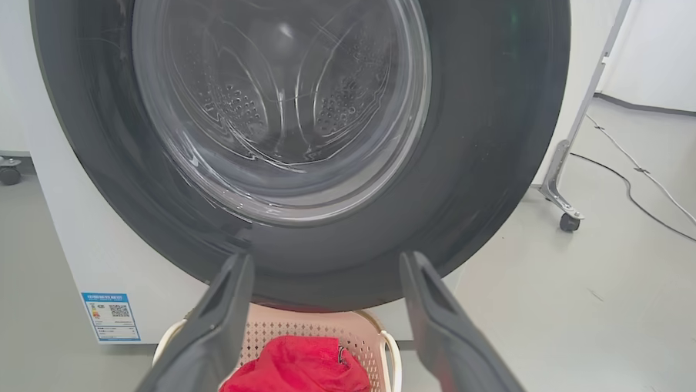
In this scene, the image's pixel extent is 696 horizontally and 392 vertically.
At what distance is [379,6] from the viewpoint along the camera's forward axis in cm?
35.2

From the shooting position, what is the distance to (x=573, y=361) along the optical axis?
699 millimetres

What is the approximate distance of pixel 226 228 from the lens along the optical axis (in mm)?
402

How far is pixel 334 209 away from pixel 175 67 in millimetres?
208

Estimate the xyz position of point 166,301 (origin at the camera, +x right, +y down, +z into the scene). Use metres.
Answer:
(-0.241, 0.140, 0.478)

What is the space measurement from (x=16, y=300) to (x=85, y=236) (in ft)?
1.127

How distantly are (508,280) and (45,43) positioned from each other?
0.896 m

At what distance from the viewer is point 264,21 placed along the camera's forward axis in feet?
1.169

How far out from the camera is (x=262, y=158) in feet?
1.308

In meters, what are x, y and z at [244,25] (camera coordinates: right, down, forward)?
(-0.096, -0.159, 0.354)

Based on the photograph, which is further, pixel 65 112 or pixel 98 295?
pixel 98 295

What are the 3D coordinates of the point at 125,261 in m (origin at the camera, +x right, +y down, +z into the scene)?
(-0.270, 0.079, 0.436)

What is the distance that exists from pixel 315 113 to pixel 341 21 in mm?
90

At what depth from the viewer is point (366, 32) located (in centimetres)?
36.6

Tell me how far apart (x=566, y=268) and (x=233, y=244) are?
2.824 feet

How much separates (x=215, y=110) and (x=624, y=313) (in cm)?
93.3

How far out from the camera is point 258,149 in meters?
0.395

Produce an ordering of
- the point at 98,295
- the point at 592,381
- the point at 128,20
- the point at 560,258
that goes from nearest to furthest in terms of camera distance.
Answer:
the point at 128,20 < the point at 98,295 < the point at 592,381 < the point at 560,258

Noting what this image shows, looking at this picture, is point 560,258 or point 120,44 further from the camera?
point 560,258

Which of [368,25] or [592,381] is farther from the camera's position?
[592,381]

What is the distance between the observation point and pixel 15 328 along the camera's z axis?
1.766 feet

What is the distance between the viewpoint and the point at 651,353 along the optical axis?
0.748 meters

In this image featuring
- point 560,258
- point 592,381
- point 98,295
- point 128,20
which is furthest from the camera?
point 560,258
